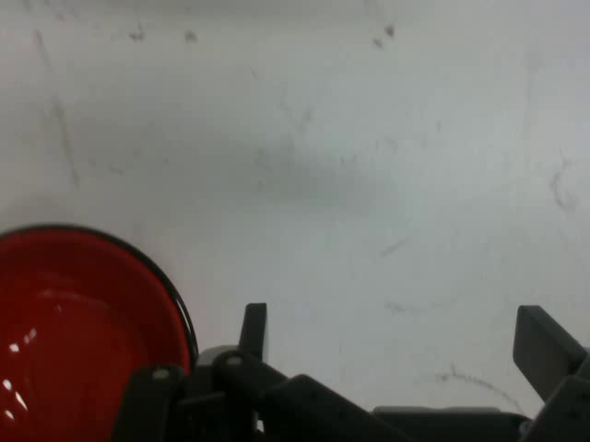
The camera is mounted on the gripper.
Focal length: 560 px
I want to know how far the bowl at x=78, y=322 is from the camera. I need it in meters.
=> 0.326 meters
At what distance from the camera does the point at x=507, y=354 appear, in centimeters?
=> 33.7 centimeters
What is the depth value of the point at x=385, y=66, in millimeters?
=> 365 millimeters
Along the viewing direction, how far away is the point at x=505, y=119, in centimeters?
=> 35.9 centimeters
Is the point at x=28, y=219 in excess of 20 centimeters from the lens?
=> yes
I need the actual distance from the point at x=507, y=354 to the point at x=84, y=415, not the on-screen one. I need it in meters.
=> 0.249 meters
